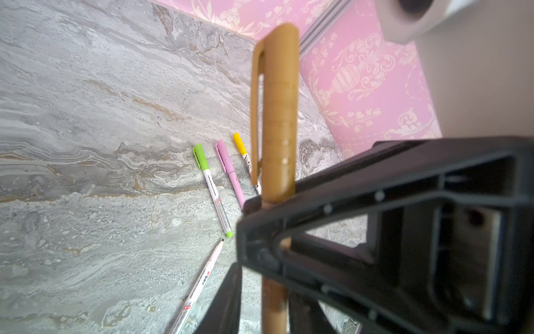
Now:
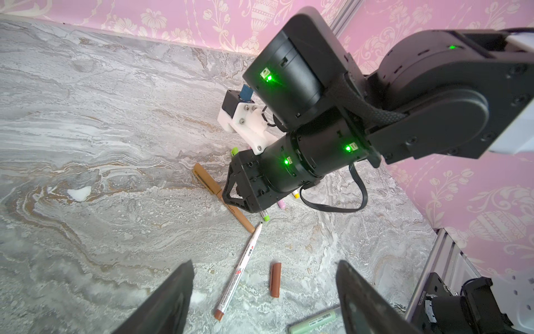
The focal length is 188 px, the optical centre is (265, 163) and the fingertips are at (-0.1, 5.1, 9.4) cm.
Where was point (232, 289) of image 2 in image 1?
[177, 330]
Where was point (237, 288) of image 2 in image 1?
[184, 326]
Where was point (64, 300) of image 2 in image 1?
out of view
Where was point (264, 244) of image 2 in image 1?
[223, 266]
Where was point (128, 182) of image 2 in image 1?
[30, 185]
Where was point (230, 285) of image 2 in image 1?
[175, 325]
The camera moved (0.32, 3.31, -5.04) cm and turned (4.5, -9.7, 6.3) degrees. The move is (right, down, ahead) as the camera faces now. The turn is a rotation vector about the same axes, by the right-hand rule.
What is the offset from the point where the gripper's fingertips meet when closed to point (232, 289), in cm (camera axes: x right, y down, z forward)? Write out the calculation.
Same point in image 1: (177, 330)
Lens distortion: small
With the camera's turn undone = (177, 330) rotated by (-4.5, 9.7, -6.3) degrees = (228, 355)
Disparity in y = 355 - 289 = 66 px
Pixels from centre = 355 - 163 = 192 px
Depth = (focal length × move down - pixels from centre × move ahead) / disparity = (188 × 3.31 - 192 × (-5.04)) / 66 = (622.28 - (-967.68)) / 66 = 1589.96 / 66 = 24.1 cm
Right of the camera ≈ -4.2 cm
Down from the camera ≈ 15.1 cm
Offset = (right, down, depth) - fingertips = (-4.2, 15.1, 24.1) - (-0.1, 5.1, 9.4) = (-4.1, 10.0, 14.7) cm
Between the fingers? no
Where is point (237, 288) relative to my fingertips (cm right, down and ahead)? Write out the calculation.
Same point in image 1: (184, 326)
Lens distortion: small
With the camera's turn undone = (184, 326) rotated by (-4.5, 9.7, -6.3) degrees = (234, 351)
Disparity in y = 351 - 288 = 63 px
Pixels from centre = 351 - 163 = 188 px
Depth = (focal length × move down - pixels from centre × move ahead) / disparity = (188 × 3.31 - 188 × (-5.04)) / 63 = (622.28 - (-947.52)) / 63 = 1569.8 / 63 = 24.9 cm
Right of the camera ≈ -3.6 cm
Down from the camera ≈ 15.5 cm
Offset = (right, down, depth) - fingertips = (-3.6, 15.5, 24.9) - (-0.1, 5.1, 9.4) = (-3.5, 10.4, 15.5) cm
Between the fingers? no
